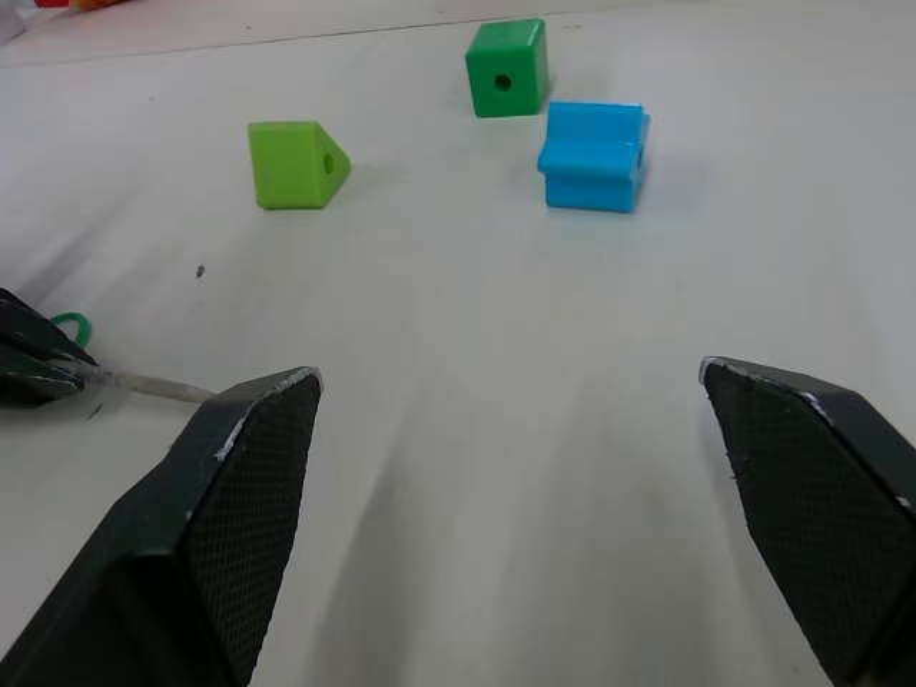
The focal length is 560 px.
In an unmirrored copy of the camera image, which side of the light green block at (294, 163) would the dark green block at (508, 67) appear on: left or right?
right

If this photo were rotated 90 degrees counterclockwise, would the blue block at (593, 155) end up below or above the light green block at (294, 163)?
above

